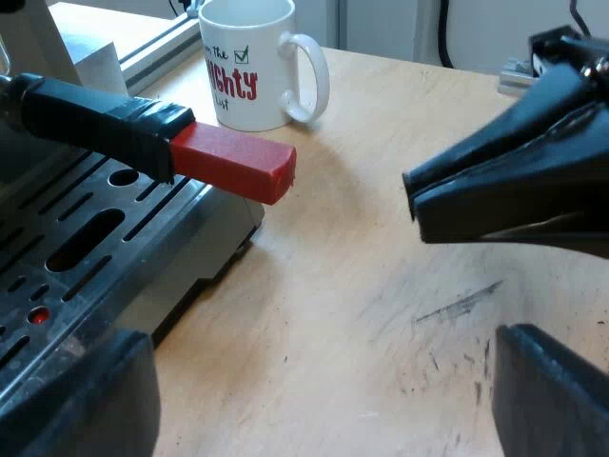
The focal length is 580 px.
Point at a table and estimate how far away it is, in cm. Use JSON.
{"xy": [381, 287], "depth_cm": 37.2}
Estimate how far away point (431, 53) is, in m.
1.298
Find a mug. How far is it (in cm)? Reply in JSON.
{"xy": [250, 67], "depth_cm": 47.4}
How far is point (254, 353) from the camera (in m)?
0.335
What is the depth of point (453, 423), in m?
0.299
